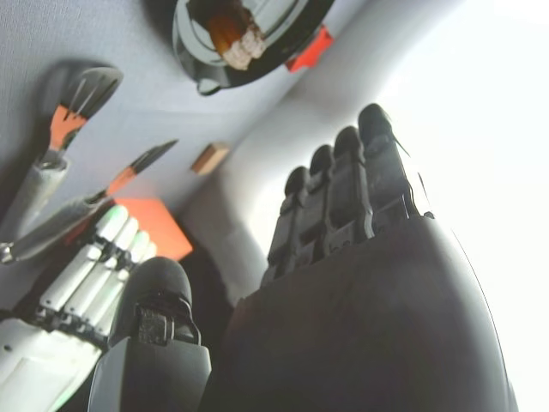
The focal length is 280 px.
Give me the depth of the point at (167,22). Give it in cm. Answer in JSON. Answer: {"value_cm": 19.9}
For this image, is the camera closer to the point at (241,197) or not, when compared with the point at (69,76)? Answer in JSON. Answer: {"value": false}
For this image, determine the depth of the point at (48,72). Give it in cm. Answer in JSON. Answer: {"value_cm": 17.5}
